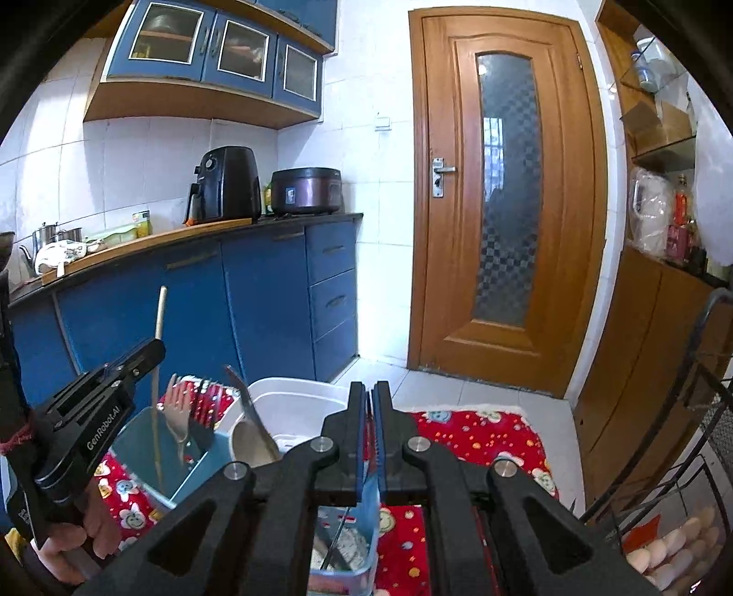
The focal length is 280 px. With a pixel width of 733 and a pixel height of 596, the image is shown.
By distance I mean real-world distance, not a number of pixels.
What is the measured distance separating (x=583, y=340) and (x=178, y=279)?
152.8 cm

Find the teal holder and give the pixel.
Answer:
(138, 459)

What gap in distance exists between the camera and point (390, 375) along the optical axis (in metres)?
1.432

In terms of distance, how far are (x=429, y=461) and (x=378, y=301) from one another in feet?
4.500

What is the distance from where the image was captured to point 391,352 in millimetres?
1514

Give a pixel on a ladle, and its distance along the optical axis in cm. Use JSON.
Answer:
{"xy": [250, 440], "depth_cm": 13.4}

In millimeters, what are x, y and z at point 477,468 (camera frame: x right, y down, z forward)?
(31, 43, 68)

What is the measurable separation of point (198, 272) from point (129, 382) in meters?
0.586

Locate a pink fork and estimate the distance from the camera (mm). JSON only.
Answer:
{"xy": [177, 404], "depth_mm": 163}

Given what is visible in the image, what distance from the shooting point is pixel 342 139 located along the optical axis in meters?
1.184

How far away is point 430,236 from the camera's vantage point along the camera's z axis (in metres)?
1.193

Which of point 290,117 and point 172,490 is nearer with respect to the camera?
point 172,490

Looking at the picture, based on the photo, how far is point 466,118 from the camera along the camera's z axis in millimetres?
923

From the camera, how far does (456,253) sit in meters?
1.175

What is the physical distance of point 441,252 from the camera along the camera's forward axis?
120.0cm

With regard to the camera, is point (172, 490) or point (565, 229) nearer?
point (172, 490)

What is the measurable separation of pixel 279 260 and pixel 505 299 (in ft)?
3.130

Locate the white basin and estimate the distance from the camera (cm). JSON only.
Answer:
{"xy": [298, 404], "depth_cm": 31.0}

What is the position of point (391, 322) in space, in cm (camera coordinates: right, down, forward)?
(12.3, 1.8, 144.5)

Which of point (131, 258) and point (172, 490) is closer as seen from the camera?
point (172, 490)

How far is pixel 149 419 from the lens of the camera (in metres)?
0.167

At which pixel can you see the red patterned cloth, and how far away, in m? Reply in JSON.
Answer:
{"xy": [481, 436], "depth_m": 0.311}
